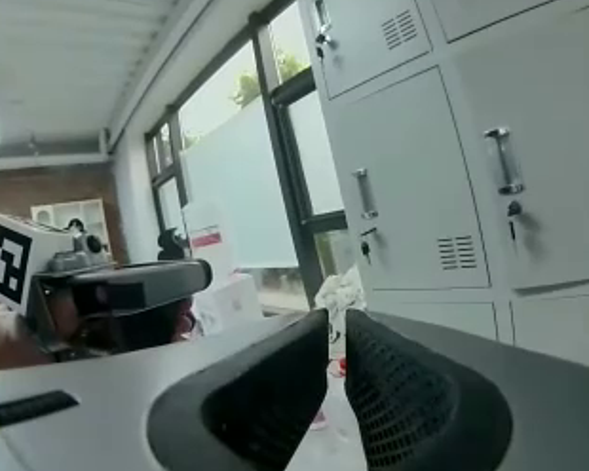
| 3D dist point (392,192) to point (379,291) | 232 mm. |
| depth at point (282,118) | 1850 mm. |
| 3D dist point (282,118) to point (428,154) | 1549 mm. |
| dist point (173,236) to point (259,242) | 827 mm. |
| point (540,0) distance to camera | 255 mm. |
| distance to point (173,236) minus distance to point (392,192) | 2043 mm. |
